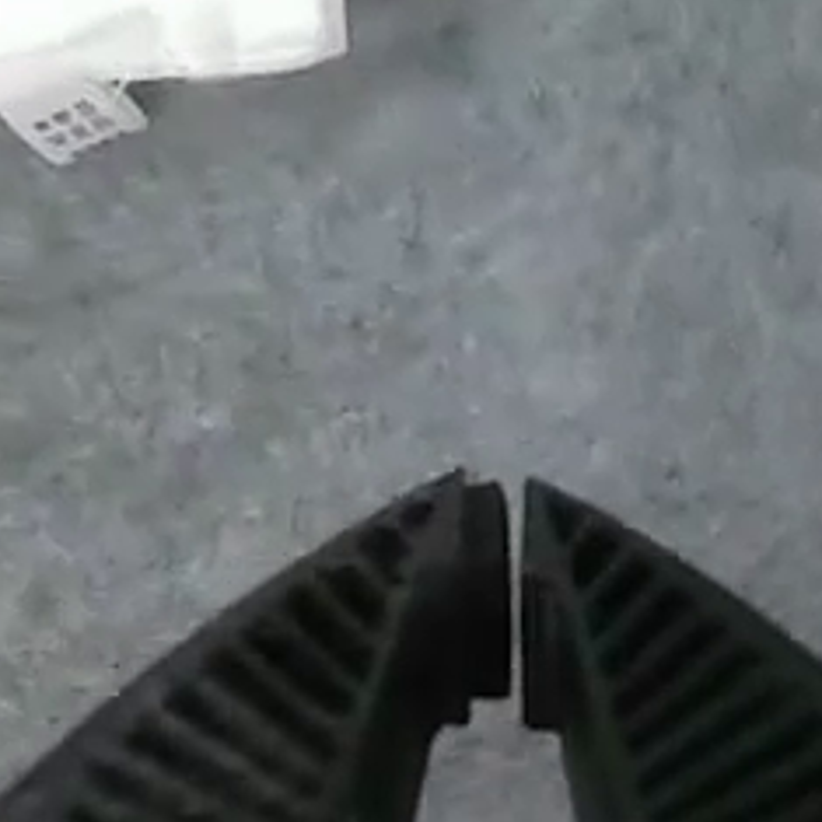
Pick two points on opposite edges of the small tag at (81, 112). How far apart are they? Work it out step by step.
Actual size ≈ 1.4 cm
Endpoints: (26, 139), (127, 91)
Size in the image = √((127 - 26)² + (139 - 91)²) = 112 px
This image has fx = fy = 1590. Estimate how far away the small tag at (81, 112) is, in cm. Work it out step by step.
Distance = focal length · actual size / size in the image = 1590 · 1.4 / 112 = 19.9 cm
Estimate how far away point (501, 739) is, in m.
0.223
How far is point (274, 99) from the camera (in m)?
0.200
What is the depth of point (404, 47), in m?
0.199
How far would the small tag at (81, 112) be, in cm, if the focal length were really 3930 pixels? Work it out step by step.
Distance = focal length · actual size / size in the image = 3930 · 1.4 / 112 = 49.1 cm
